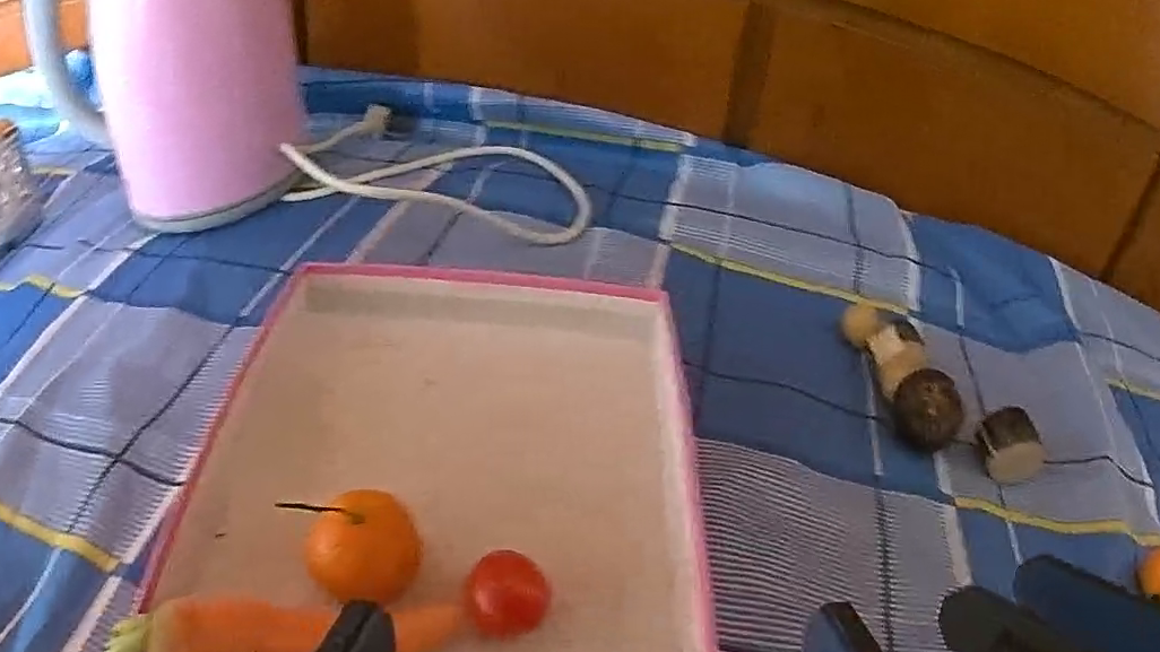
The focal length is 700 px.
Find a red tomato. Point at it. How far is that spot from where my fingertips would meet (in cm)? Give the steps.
Where the fingertips would meet: at (595, 603), depth ≈ 13.1 cm
Red tomato: at (508, 592), depth ≈ 22.3 cm
Ahead = object depth − fingertip depth = 22.3 − 13.1 = 9.2 cm
Right of the fingertips ≈ -2.9 cm
Down from the fingertips ≈ 2.1 cm
Straight-line distance = √(ahead² + right² + down²) = √(9.2² + (-2.9)² + 2.1²) = 9.9 cm
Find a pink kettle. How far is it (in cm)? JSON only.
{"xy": [185, 55], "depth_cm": 32.6}
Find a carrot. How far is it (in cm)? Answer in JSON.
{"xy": [242, 640], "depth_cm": 18.1}
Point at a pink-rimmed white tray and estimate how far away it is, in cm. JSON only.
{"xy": [565, 427], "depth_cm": 31.0}
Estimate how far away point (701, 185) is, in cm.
49.2
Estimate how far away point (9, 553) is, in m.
0.218
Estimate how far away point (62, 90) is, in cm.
33.8
